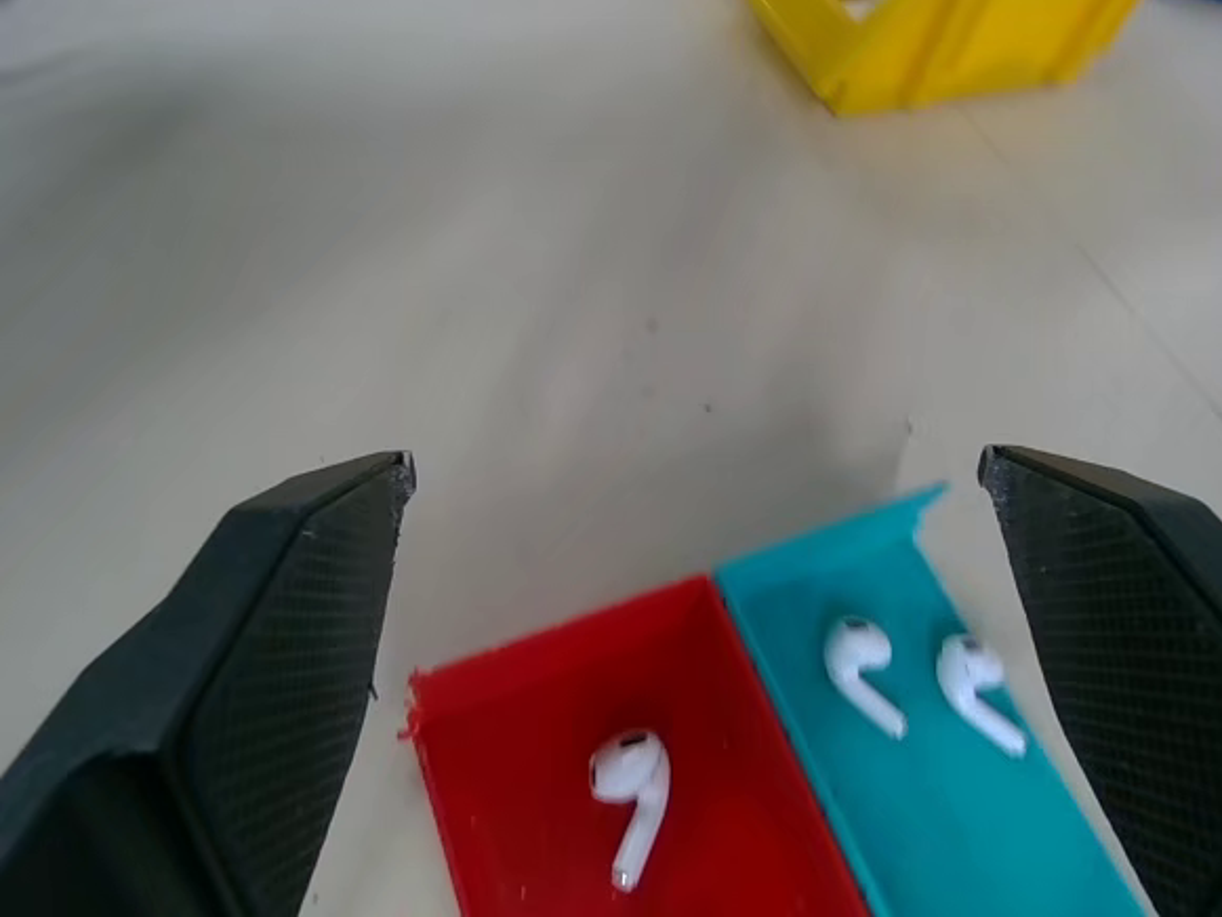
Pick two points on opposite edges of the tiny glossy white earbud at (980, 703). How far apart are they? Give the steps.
Real span ≈ 2.7 cm
Endpoints: (958, 636), (993, 742)
Span in the image = √((993 - 958)² + (742 - 636)²) = 112 px
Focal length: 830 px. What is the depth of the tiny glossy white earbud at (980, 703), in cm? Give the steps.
Distance from the camera = focal length · real span / span in the image = 830 · 2.7 / 112 = 20.0 cm
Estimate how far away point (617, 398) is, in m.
0.260
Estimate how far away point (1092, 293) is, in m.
0.324
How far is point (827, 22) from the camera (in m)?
0.330
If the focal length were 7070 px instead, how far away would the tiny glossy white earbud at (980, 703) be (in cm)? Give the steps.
Distance from the camera = focal length · real span / span in the image = 7070 · 2.7 / 112 = 170.4 cm
